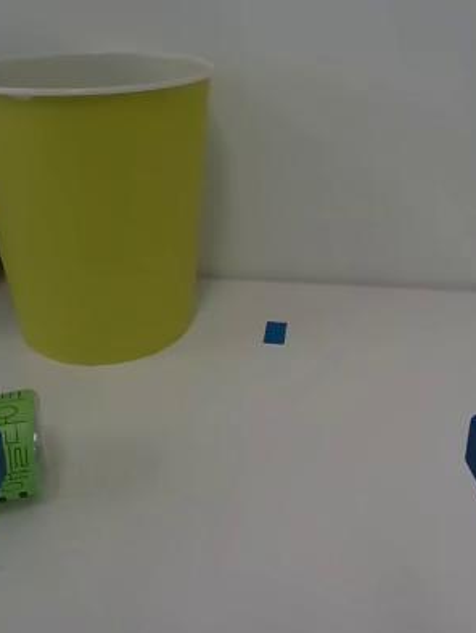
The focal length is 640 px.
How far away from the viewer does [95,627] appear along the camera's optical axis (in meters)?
0.33

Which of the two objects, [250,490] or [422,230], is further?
[422,230]

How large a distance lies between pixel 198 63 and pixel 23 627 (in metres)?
0.43

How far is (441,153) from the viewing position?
588 mm

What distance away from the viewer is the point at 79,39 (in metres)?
0.56

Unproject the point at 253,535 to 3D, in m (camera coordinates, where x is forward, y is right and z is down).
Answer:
(0.381, 0.009, 0.127)

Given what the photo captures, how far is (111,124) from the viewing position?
0.41 metres

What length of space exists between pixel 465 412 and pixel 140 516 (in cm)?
25.2

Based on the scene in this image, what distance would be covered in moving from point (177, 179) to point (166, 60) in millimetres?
148

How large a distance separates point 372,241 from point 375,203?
4.1 centimetres

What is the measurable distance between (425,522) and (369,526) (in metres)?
0.03

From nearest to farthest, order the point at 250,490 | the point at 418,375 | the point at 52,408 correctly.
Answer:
the point at 250,490 < the point at 52,408 < the point at 418,375

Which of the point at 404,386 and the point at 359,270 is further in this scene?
the point at 359,270

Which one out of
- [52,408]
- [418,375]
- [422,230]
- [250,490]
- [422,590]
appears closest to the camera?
[422,590]

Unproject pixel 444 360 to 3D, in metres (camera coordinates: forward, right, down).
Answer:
(0.545, 0.176, 0.037)

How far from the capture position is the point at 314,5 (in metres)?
0.53

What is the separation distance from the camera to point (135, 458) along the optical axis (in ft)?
1.43

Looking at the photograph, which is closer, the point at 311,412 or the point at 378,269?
the point at 311,412

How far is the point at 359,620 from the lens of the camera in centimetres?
33.5

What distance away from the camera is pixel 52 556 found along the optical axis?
1.200ft

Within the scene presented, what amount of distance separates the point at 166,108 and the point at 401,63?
0.24 meters

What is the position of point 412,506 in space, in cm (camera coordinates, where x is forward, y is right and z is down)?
(40.2, 10.8, 11.7)

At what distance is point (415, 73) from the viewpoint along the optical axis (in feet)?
1.81
